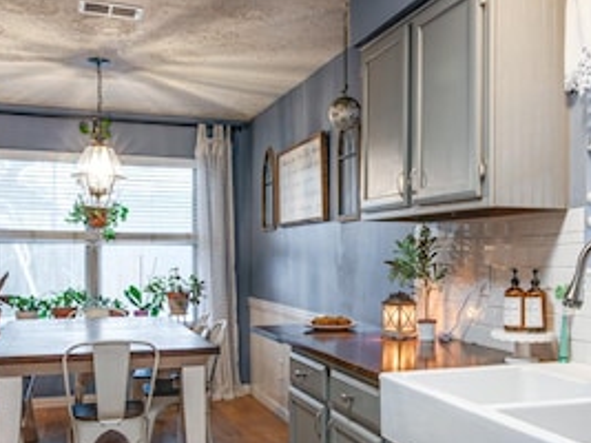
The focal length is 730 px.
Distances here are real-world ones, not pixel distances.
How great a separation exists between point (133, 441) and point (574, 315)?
2326 mm

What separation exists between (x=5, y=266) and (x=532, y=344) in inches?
186

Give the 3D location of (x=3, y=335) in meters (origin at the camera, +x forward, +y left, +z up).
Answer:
(4.48, 1.70, -0.68)

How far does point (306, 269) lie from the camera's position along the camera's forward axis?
195 inches

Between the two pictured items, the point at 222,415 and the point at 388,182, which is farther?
the point at 222,415

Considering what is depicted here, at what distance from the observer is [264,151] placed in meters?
5.84

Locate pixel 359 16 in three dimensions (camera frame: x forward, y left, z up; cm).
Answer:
(307, -28, 86)

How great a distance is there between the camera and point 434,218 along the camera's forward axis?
9.53 ft

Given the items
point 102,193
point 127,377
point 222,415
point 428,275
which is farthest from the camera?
point 222,415

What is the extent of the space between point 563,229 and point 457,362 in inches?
21.5

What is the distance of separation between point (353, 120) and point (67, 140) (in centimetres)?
314

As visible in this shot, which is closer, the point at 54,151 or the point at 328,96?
the point at 328,96

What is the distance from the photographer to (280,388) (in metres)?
5.23

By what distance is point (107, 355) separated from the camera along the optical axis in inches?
137

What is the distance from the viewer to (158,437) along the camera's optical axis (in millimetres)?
4815

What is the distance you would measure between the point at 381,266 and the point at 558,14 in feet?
5.96

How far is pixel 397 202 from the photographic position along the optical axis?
2.73m

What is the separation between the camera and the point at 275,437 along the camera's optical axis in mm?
4704

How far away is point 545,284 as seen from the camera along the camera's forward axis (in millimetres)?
2347

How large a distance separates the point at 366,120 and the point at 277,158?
8.03 feet

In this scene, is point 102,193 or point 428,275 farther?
point 102,193

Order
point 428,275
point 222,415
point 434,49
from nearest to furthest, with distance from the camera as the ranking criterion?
1. point 434,49
2. point 428,275
3. point 222,415

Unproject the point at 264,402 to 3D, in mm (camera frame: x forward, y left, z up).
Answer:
(5656, 221, -1391)
